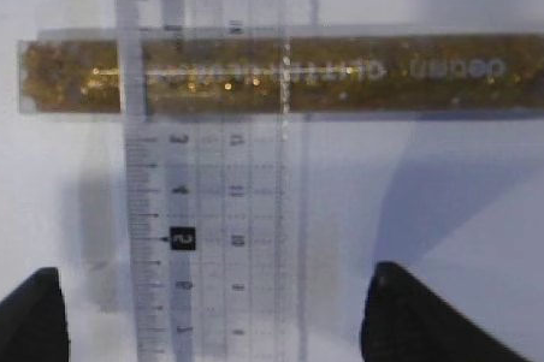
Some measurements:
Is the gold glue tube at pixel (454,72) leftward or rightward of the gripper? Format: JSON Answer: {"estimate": "right"}
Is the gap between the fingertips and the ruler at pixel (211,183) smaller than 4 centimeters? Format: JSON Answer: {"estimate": true}
